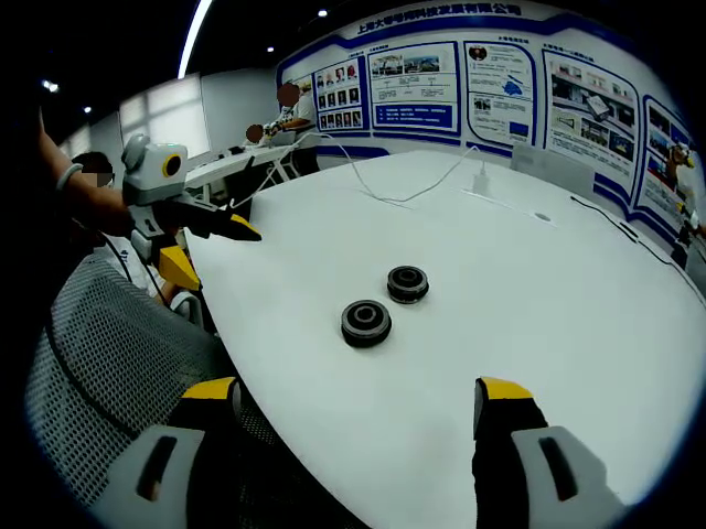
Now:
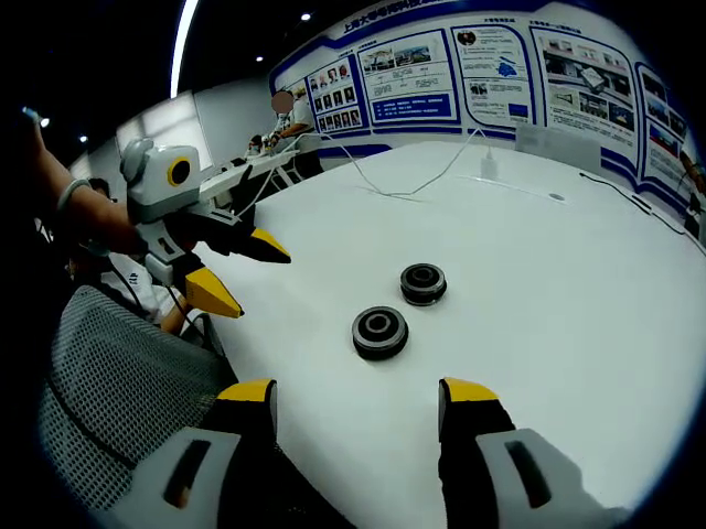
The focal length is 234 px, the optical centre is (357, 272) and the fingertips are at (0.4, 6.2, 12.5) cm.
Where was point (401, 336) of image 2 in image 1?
[385, 327]
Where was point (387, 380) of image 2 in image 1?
[370, 366]
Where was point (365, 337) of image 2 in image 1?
[353, 325]
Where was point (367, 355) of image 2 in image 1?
[353, 341]
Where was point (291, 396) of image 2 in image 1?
[279, 373]
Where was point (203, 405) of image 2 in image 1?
[195, 375]
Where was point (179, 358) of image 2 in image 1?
[174, 332]
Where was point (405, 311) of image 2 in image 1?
[389, 306]
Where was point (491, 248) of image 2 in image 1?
[474, 258]
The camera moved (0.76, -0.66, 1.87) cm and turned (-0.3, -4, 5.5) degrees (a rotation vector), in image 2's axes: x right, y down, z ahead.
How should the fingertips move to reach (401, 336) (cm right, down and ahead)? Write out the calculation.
In image 1: (385, 327)
Lens distortion: too large to triangulate
Depth ≈ 16.9 cm
Right of the camera ≈ 3.3 cm
Down from the camera ≈ 4.8 cm
Offset = (right, down, depth) - fingertips = (3.3, 4.8, 16.9) - (0.4, 6.2, 12.5) = (2.9, -1.4, 4.4) cm
Would the fingertips close on that exact spot? no
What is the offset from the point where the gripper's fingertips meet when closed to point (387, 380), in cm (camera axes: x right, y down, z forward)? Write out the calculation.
In image 1: (370, 366)
Lens distortion: too large to triangulate
Depth ≈ 15.7 cm
Right of the camera ≈ 2.2 cm
Down from the camera ≈ 7.9 cm
Offset = (right, down, depth) - fingertips = (2.2, 7.9, 15.7) - (0.4, 6.2, 12.5) = (1.8, 1.7, 3.2) cm
Would the fingertips close on that exact spot? no
